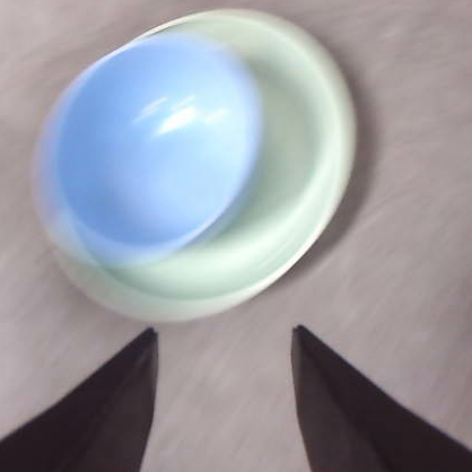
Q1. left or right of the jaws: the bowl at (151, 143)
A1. Left.

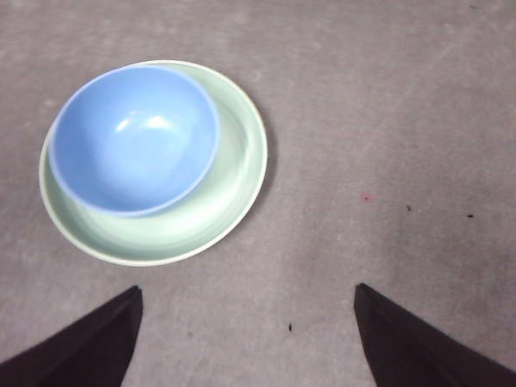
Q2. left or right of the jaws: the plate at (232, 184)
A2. Left.

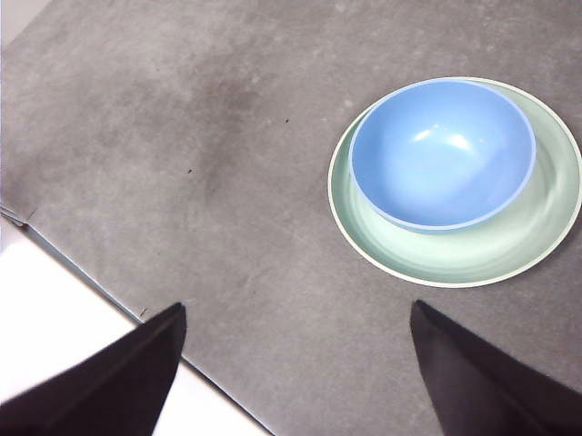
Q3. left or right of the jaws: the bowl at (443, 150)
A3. Right.

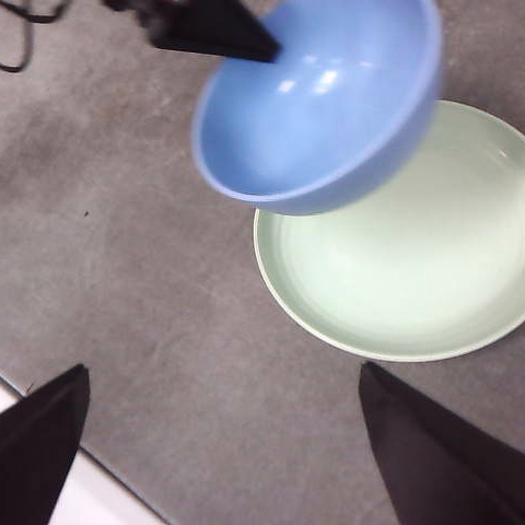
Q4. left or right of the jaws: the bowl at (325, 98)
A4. Right.

